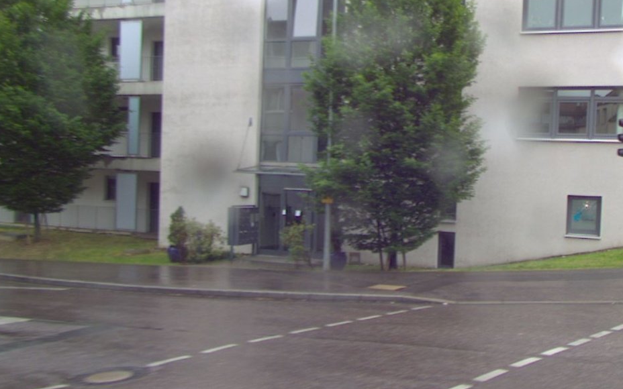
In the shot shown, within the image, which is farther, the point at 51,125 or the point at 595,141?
the point at 51,125

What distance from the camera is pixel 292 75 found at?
21483 millimetres

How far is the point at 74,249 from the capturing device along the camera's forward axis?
2295 cm

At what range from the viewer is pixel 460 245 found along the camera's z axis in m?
19.1

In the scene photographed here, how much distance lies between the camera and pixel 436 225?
63.6 feet

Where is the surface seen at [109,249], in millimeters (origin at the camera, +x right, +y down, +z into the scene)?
(-6592, 1751, 22775)

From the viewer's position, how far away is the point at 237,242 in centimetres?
2044

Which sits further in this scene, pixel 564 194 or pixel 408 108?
pixel 564 194

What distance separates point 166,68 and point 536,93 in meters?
12.5

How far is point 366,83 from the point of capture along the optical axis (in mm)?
14239

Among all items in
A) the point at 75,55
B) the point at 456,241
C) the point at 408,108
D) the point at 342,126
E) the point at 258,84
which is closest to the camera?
the point at 408,108

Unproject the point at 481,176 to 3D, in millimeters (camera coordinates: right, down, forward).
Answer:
(4927, -521, 18808)

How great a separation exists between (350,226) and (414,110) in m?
3.51

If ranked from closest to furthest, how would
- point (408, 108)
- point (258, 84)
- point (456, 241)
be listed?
1. point (408, 108)
2. point (456, 241)
3. point (258, 84)

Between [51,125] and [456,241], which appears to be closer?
[456,241]

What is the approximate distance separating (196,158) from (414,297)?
12622 mm

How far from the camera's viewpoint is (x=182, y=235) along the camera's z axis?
19736mm

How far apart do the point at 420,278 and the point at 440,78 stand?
4815 millimetres

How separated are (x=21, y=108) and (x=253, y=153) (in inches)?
281

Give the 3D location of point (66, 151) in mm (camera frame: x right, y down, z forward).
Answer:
(-7889, -1318, 22698)

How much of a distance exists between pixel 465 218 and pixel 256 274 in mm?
6836

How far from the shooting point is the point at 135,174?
29500 mm

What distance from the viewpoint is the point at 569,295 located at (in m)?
11.5
